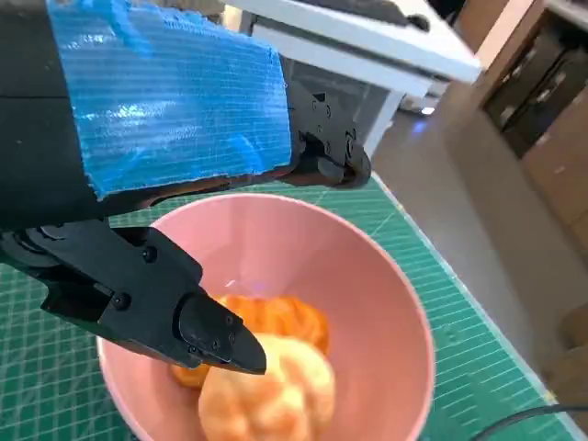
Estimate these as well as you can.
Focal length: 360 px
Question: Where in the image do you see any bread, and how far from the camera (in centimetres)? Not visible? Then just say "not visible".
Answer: (267,390), 17.8 cm

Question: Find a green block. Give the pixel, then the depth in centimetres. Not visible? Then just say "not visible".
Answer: not visible

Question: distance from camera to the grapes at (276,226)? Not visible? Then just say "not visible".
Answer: not visible

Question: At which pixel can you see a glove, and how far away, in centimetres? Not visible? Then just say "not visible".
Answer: not visible

